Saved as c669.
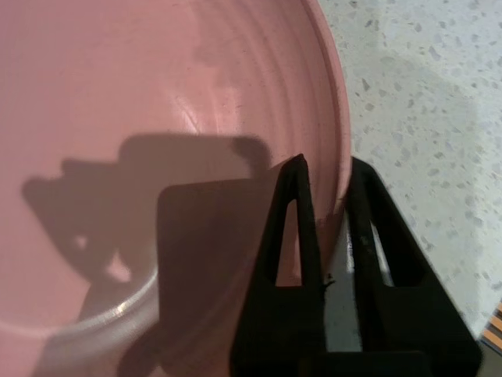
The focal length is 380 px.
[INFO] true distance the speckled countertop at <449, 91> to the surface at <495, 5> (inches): 1.5
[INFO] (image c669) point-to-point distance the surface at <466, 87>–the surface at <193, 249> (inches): 4.6
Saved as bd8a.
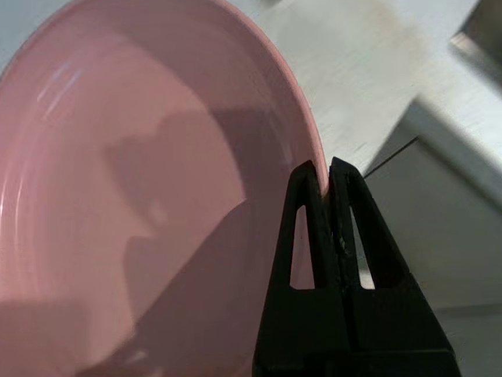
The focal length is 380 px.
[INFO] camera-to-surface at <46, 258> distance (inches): 8.0
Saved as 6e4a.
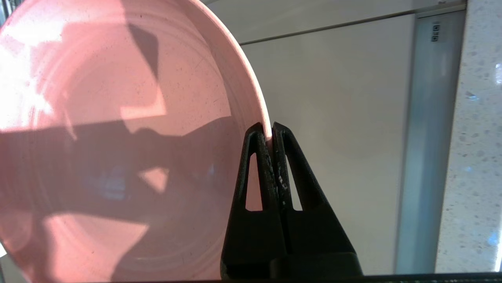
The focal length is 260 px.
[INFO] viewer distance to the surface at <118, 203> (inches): 8.4
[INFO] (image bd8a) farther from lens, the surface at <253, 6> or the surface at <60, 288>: surface at <253, 6>
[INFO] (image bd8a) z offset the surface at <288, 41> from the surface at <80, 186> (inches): 6.7
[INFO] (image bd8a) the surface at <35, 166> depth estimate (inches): 8.2
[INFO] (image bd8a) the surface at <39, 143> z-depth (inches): 8.2
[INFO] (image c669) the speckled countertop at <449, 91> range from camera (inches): 5.2
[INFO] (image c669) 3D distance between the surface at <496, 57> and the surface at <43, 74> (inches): 6.6
